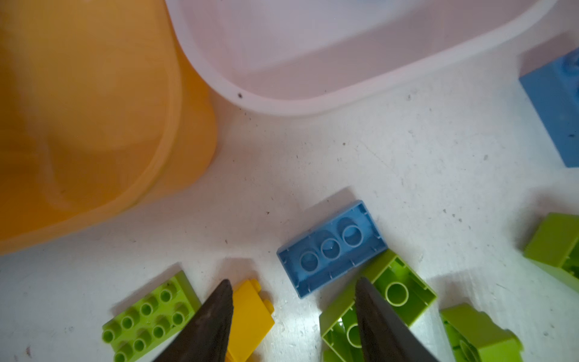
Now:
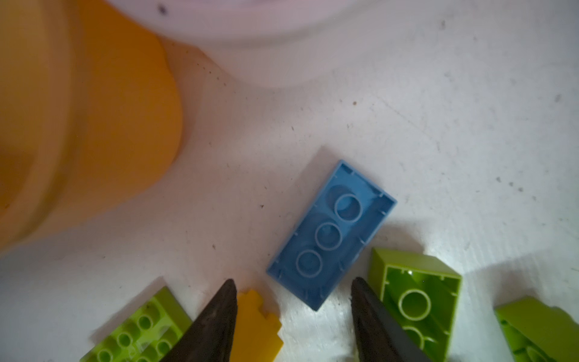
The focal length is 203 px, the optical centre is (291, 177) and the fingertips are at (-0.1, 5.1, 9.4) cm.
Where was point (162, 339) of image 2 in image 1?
[177, 312]
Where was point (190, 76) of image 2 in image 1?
[225, 109]
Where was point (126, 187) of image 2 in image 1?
[173, 187]
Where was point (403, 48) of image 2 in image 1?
[381, 110]
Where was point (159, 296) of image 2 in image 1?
[177, 277]
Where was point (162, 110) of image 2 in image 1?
[207, 136]
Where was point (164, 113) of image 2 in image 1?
[208, 138]
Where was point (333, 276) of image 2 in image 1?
[323, 279]
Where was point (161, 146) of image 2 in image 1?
[202, 160]
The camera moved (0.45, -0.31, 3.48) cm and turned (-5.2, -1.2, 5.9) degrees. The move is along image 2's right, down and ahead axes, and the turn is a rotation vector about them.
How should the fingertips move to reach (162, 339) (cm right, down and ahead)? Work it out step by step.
Match in image 1: (177, 312)
Lens distortion: small
Without the rotation = (177, 312) rotated by (5.2, 1.2, -5.9) degrees = (201, 296)
Disparity in y = 296 - 339 = -43 px
Pixels from centre = 296 - 177 = 119 px
Depth = (focal length × move down - pixels from centre × move ahead) / disparity = (203 × (-0.31) - 119 × 3.48) / (-43) = (-62.93 - 414.12) / (-43) = -477.05 / (-43) = 11.1 cm
Right of the camera ≈ -7.1 cm
Down from the camera ≈ 8.3 cm
From the fingertips = (right, down, depth) - fingertips = (-7.1, 8.3, 11.1) - (-0.1, 5.1, 9.4) = (-7.0, 3.2, 1.7) cm
Between the fingers? no
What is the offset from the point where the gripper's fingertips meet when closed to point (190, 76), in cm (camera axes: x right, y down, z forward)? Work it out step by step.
Match in image 1: (225, 109)
Lens distortion: small
Without the rotation = (225, 109) rotated by (5.2, 1.2, -5.9) degrees = (220, 96)
Disparity in x = 220 - 190 = 30 px
Pixels from centre = 220 - 291 = -71 px
Depth = (focal length × move right - pixels from centre × move ahead) / disparity = (203 × 0.45 - (-71) × 3.48) / 30 = (91.35 - (-247.08)) / 30 = 338.43 / 30 = 11.3 cm
Right of the camera ≈ -5.6 cm
Down from the camera ≈ -5.3 cm
From the fingertips = (right, down, depth) - fingertips = (-5.6, -5.3, 11.3) - (-0.1, 5.1, 9.4) = (-5.5, -10.4, 1.9) cm
Between the fingers? no
